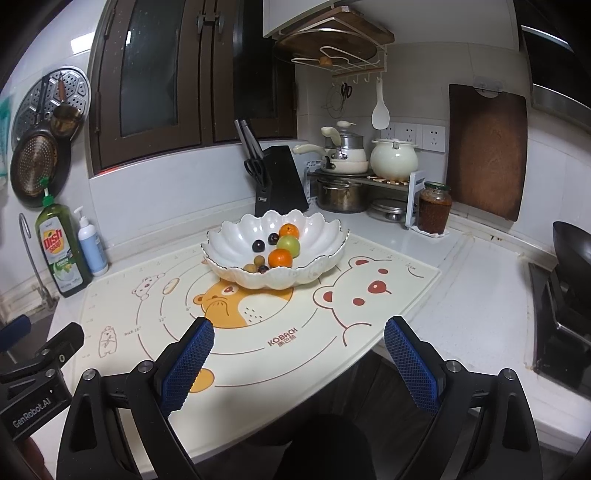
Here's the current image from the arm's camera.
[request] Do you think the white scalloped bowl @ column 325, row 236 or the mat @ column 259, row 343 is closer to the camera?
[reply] The mat is nearer the lens.
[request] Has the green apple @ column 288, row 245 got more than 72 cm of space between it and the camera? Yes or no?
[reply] No
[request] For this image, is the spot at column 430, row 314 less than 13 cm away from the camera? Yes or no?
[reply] No
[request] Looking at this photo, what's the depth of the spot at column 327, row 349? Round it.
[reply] The spot at column 327, row 349 sits about 27 cm away.
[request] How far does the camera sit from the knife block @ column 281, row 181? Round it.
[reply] About 67 cm.
